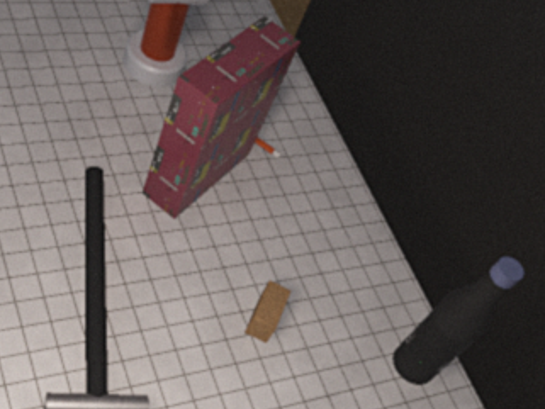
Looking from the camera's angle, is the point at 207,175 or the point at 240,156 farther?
the point at 240,156

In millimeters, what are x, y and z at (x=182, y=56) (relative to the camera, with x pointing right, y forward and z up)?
(-133, 1225, 217)

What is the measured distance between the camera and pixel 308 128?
1.272m

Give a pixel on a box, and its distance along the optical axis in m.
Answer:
(267, 311), 0.994 m

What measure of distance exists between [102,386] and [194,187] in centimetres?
29.7

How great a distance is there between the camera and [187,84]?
931 millimetres

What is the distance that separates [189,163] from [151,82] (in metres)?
0.252

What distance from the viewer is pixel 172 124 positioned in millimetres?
983

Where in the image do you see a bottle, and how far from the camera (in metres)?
(454, 324), 0.945 metres

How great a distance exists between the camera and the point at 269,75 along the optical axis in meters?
1.017

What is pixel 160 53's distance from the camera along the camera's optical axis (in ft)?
3.908

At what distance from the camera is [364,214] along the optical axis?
47.21 inches

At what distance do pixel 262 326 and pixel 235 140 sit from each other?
251mm

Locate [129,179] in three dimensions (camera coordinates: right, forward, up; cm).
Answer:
(-19.1, 110.0, 3.4)

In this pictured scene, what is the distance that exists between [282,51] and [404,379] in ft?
1.435

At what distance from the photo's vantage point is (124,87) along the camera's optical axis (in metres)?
1.200

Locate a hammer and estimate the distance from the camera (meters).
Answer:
(95,328), 0.920 meters

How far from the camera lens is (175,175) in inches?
40.58
